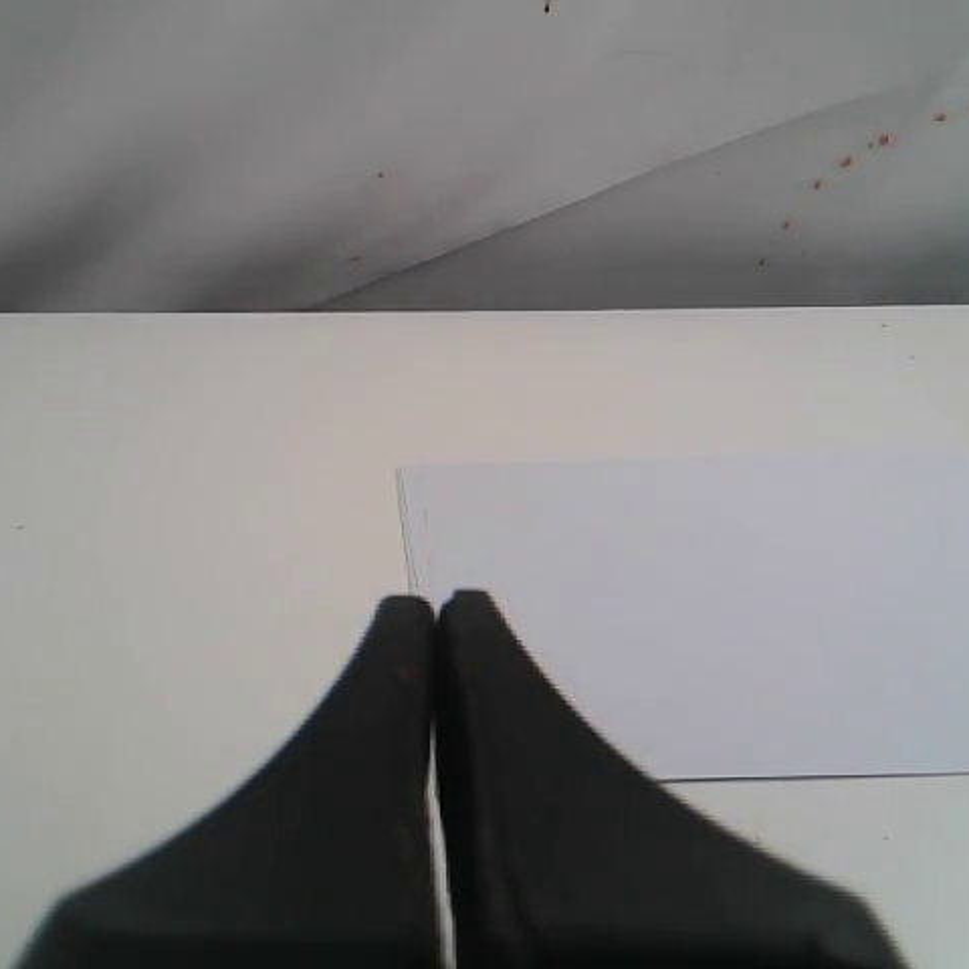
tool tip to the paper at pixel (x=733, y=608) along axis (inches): 11.9
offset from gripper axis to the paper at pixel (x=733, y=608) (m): 0.140 right, 0.163 down
